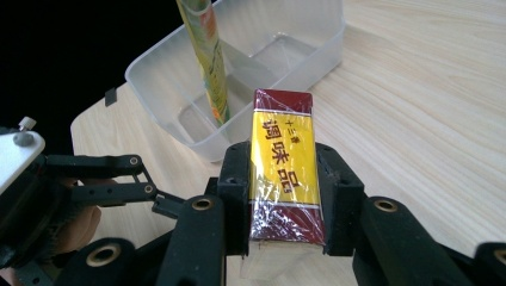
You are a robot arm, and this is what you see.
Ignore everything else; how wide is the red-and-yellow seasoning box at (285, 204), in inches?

0.8in

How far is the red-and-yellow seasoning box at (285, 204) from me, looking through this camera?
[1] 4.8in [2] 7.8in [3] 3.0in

[3]

